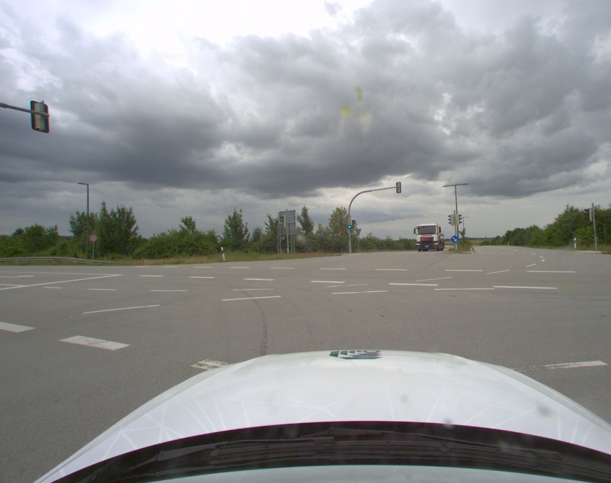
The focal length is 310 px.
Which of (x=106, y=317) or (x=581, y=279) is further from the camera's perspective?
(x=581, y=279)

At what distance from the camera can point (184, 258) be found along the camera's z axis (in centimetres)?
2821

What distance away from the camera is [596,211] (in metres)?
24.6

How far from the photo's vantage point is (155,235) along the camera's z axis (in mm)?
33524

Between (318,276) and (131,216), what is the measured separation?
31.4m

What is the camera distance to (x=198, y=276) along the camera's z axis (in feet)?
48.0

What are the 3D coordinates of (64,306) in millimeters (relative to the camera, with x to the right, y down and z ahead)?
(-5980, 1601, 8950)

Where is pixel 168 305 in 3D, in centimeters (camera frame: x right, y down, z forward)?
(-321, 151, 814)

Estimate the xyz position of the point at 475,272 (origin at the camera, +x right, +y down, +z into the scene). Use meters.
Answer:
(6.29, 1.14, 10.71)

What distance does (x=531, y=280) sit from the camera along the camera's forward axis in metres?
8.19

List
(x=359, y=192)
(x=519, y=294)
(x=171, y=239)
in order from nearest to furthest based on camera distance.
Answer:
(x=519, y=294)
(x=359, y=192)
(x=171, y=239)

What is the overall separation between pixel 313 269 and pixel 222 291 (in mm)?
6128

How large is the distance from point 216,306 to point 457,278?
23.5 ft

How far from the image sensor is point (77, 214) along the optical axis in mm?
41428

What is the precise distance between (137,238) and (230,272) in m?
25.9

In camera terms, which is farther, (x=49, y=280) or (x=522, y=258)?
(x=49, y=280)

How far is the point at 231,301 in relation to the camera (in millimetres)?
8090

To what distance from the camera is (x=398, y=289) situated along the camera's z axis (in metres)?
8.34

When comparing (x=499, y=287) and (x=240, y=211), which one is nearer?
(x=499, y=287)

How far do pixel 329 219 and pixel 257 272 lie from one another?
75.9 feet

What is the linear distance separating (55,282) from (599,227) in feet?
125

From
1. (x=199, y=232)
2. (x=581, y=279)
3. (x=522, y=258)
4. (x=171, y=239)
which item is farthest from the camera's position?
(x=199, y=232)

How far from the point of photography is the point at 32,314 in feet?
27.0
